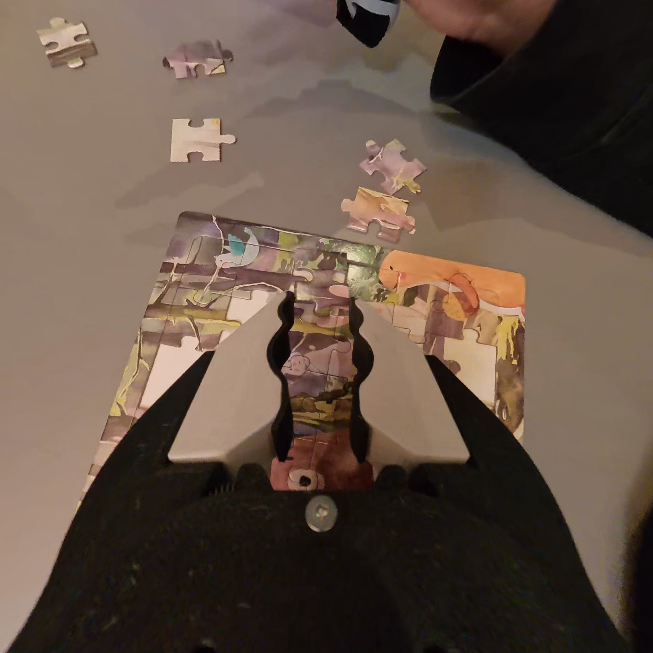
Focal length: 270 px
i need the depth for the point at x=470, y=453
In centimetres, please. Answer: 6.4 centimetres
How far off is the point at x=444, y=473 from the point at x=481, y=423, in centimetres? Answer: 1.9 centimetres
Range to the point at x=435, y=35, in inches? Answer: 8.4 inches
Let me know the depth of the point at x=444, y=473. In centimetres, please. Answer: 6.1 centimetres
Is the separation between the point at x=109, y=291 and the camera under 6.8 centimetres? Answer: nope
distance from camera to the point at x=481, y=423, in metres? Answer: 0.071 metres
